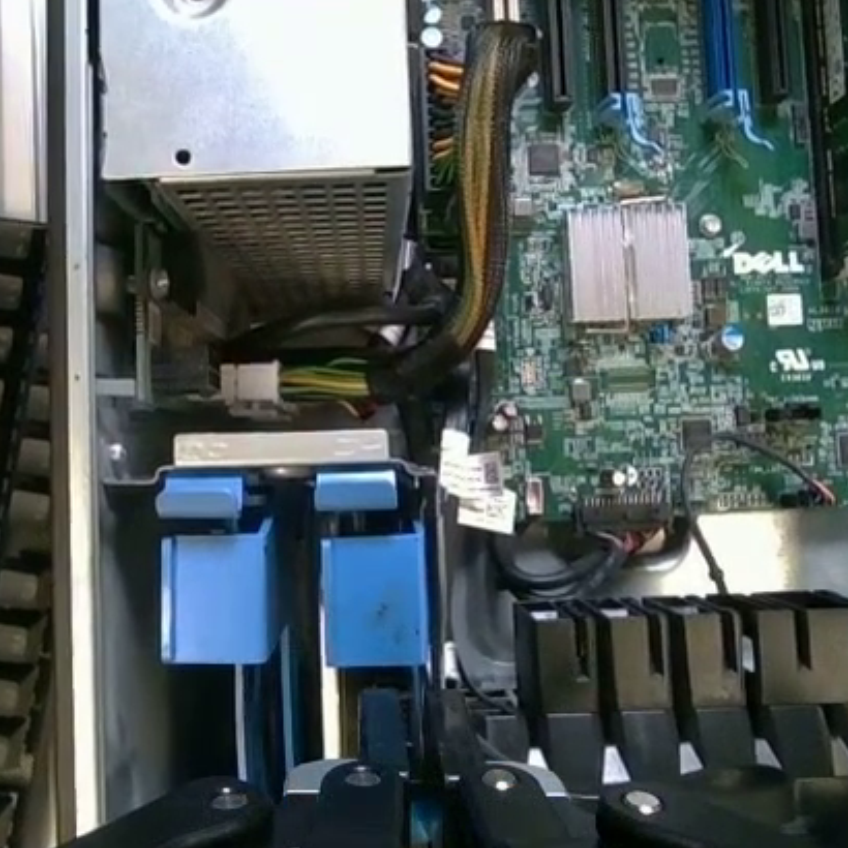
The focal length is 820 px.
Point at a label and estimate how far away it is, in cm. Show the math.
Position in the image: (489, 513)
Endpoints: (460, 506), (516, 513)
Size in pixels = sqrt((516 - 460)**2 + (513 - 506)**2) = 56 px
Actual size ~ 1.8 cm
Distance from the camera = focal length * actual size / size in pixels = 820 * 1.8 / 56 = 26.4 cm
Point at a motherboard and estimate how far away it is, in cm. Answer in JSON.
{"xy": [760, 247], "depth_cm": 31.0}
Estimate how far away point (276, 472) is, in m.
0.176
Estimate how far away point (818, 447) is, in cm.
30.4
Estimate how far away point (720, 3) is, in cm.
30.6
